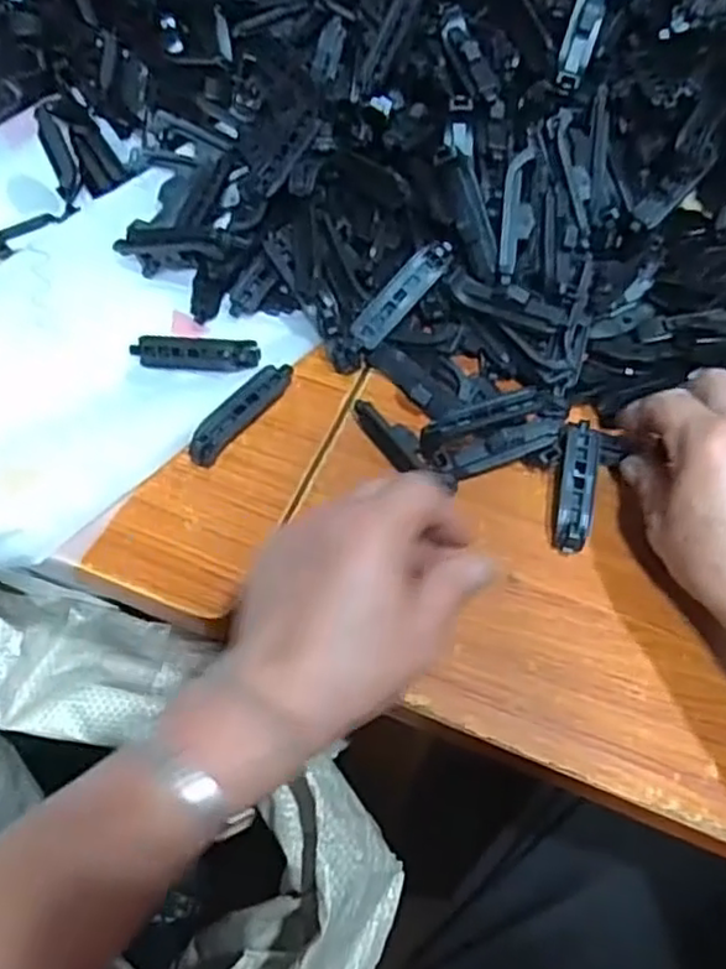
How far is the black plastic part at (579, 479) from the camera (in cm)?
43.9
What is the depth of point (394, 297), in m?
0.443
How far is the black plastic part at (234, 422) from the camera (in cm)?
45.0
